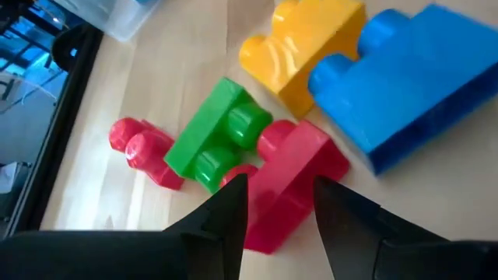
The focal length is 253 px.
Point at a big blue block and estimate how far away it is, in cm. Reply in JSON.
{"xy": [411, 82], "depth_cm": 10.0}
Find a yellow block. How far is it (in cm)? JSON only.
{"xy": [300, 43], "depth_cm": 13.8}
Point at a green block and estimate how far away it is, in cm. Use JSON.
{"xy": [214, 140], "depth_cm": 14.8}
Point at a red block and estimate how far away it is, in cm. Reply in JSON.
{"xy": [291, 182], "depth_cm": 11.2}
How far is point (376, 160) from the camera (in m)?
0.109
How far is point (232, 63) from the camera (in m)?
0.211
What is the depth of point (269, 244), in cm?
12.6
